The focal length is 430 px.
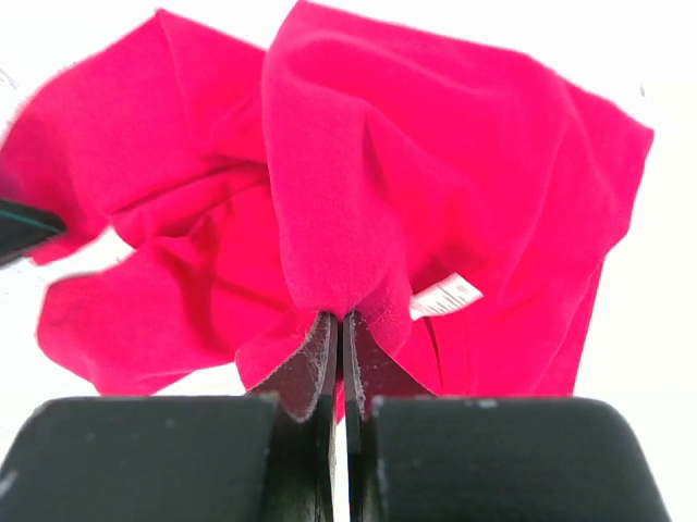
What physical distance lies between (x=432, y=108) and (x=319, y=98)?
6.4 cm

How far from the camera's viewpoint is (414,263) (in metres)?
0.224

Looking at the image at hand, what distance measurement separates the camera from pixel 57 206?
0.838 ft

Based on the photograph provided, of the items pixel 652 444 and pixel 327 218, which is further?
pixel 652 444

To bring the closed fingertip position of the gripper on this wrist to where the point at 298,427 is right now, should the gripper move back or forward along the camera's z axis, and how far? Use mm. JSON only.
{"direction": "back", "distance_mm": 106}

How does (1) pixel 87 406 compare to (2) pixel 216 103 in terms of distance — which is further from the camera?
(2) pixel 216 103

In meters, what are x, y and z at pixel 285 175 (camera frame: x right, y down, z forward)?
(-0.023, -0.033, 0.163)

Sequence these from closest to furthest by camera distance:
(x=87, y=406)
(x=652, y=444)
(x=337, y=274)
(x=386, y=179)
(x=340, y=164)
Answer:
(x=87, y=406) → (x=337, y=274) → (x=340, y=164) → (x=386, y=179) → (x=652, y=444)

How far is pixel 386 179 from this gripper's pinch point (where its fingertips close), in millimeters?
85

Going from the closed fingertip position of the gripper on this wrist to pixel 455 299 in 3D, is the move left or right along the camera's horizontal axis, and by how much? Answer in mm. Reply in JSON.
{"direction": "right", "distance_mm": 61}

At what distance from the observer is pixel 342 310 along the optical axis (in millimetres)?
141

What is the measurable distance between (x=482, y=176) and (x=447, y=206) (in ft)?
0.080

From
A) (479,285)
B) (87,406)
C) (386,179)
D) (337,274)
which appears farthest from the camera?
(479,285)

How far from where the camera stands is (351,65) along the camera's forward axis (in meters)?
0.210

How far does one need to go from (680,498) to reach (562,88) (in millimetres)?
252

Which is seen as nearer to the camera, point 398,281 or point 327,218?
point 327,218

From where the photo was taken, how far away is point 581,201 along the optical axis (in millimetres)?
231

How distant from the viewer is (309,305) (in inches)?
5.70

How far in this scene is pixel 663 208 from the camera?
253mm

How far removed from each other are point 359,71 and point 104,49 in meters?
0.169

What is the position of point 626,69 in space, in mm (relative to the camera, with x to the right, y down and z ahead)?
(169, -116, 253)

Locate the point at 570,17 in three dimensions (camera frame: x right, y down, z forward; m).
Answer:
(0.135, -0.148, 0.255)

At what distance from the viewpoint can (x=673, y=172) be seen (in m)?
0.252

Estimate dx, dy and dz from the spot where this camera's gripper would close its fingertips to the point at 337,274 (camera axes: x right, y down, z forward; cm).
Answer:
(-0.1, -1.6, 0.1)

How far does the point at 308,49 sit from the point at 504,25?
5.21 inches

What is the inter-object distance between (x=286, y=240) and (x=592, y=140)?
0.611 ft

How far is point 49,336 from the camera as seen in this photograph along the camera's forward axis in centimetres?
25.4
